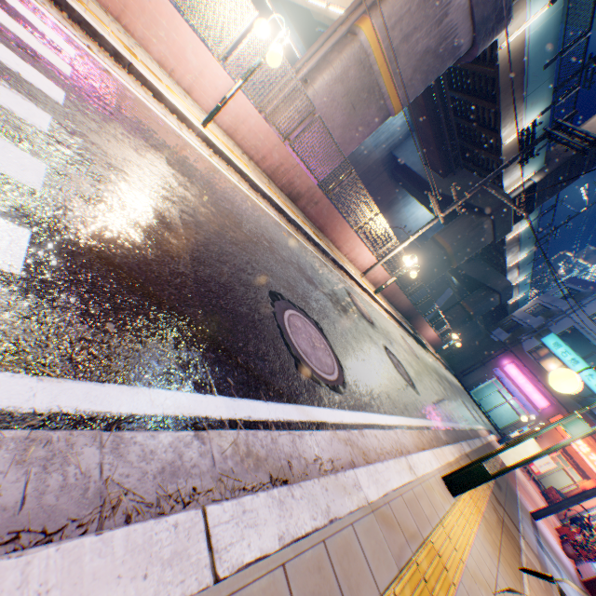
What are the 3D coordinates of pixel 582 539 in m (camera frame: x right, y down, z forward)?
(8.75, 7.43, 9.16)

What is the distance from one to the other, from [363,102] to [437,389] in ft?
35.4

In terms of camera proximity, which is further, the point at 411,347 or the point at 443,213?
the point at 411,347

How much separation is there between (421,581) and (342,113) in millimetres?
11718

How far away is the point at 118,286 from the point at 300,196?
9.09m

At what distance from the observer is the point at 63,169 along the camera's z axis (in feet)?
6.77

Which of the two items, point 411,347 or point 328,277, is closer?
point 328,277

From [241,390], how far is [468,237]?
21.1 metres

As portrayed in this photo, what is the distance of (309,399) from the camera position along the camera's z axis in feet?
9.13

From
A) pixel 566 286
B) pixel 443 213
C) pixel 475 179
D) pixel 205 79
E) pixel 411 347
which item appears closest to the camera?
pixel 205 79

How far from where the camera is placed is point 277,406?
7.57 ft

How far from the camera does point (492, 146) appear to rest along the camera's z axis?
16.4 m

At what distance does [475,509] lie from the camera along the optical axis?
13.4 feet

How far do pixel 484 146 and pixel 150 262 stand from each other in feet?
68.3

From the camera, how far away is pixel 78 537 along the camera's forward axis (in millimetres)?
801

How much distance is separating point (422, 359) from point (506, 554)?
11.0 metres

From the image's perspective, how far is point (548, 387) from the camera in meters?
28.0

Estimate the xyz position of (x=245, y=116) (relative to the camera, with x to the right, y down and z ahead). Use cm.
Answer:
(-136, -469, 771)

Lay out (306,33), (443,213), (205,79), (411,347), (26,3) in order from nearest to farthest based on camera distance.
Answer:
(26,3)
(205,79)
(443,213)
(411,347)
(306,33)

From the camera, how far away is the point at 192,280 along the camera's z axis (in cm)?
248

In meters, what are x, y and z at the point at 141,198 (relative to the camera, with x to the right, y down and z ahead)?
(-1.40, -0.89, 2.66)

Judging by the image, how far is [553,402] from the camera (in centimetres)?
2752

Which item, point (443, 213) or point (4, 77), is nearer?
point (4, 77)
